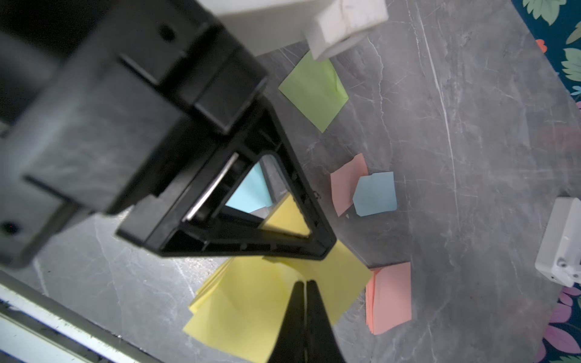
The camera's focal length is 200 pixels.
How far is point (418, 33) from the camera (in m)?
0.301
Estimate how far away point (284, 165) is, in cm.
8.8
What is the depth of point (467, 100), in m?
0.325
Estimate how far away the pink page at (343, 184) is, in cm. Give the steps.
Actual span ≈ 7.3 cm
Edge pixels: (333, 204), (361, 153)
Span in pixels = sqrt((361 - 333)^2 + (204 - 153)^2) = 58 px
Distance from the camera = focal length * actual span / span in pixels = 200 * 7.3 / 58 = 25.2 cm
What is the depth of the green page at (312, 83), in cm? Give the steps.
Actual span ≈ 7.4 cm
Edge pixels: (295, 66), (339, 110)
Span in pixels = sqrt((339 - 295)^2 + (110 - 66)^2) = 62 px
Distance from the camera = focal length * actual span / span in pixels = 200 * 7.4 / 62 = 23.9 cm
